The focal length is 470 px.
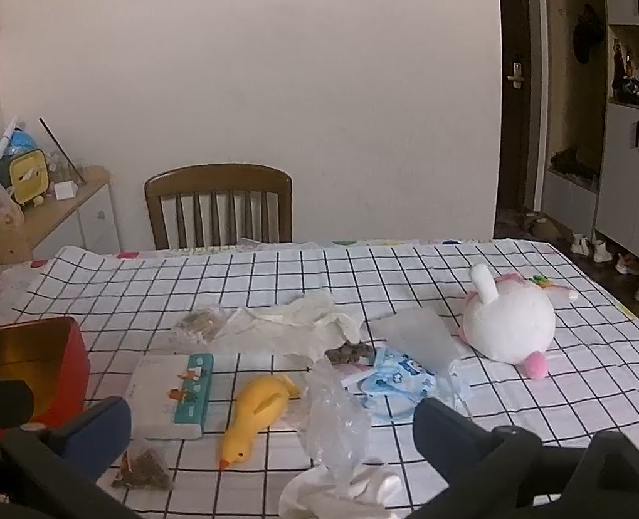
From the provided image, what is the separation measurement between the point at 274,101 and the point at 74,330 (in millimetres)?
1054

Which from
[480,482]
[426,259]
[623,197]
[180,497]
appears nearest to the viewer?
[480,482]

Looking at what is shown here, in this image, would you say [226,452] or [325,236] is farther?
[325,236]

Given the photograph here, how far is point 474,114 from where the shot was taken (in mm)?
1434

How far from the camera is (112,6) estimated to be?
3.803 ft

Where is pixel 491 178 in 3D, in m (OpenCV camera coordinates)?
(0.595, -0.285, 1.525)

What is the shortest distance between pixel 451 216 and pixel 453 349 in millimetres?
1158

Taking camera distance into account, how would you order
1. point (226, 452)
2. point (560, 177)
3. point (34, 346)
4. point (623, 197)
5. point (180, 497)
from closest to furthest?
point (180, 497) → point (226, 452) → point (34, 346) → point (623, 197) → point (560, 177)

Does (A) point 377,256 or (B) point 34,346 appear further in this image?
(A) point 377,256

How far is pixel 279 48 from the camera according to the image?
1287mm

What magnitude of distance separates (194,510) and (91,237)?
41.00 inches

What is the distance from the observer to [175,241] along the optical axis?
1.434 m

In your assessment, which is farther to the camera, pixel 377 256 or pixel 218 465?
pixel 377 256

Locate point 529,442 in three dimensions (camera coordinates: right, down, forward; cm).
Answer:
(4.4, 3.6, 8.3)

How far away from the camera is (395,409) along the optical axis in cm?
42.6

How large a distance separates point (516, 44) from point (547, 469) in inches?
135.36

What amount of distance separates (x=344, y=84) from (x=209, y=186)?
20.13 inches

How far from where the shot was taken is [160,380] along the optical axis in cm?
43.6

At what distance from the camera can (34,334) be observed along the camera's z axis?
1.546 feet

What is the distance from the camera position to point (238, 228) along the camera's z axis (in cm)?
141.1

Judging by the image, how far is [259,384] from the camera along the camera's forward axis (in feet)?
1.360

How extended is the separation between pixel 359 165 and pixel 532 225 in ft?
6.483

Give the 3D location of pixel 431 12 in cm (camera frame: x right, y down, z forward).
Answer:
(36.0, -77.5, 128.9)
